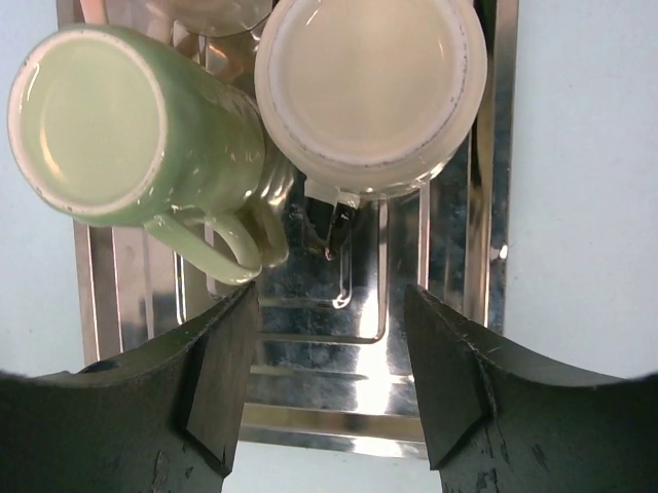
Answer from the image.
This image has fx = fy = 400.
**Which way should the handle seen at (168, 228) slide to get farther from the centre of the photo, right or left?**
left

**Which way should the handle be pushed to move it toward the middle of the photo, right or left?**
right

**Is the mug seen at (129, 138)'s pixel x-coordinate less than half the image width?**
yes

